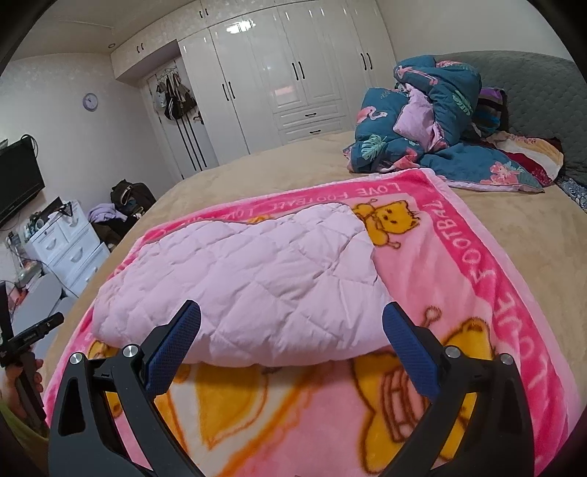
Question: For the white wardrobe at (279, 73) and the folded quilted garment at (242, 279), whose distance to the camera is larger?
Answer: the white wardrobe

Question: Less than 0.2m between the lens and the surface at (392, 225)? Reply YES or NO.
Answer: NO

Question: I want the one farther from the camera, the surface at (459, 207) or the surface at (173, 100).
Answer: the surface at (173, 100)

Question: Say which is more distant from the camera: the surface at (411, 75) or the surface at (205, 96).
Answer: the surface at (205, 96)

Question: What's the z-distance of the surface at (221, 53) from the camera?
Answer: about 1.74m

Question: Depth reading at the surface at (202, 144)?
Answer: about 2.75m

